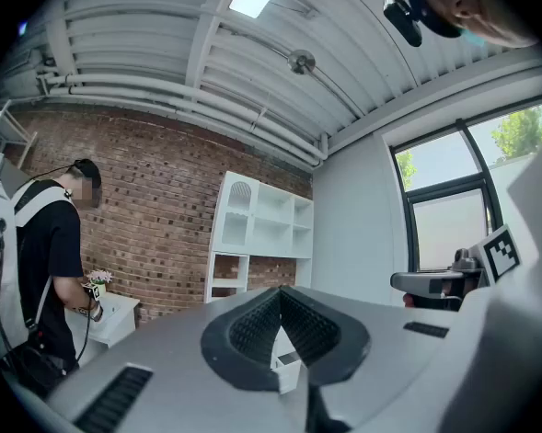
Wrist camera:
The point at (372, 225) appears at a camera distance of 1.19 metres.
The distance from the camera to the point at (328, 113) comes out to 1.35 metres.
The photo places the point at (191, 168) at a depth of 1.21 metres.
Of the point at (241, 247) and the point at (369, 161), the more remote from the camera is the point at (369, 161).
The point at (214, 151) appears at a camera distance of 1.35 metres.
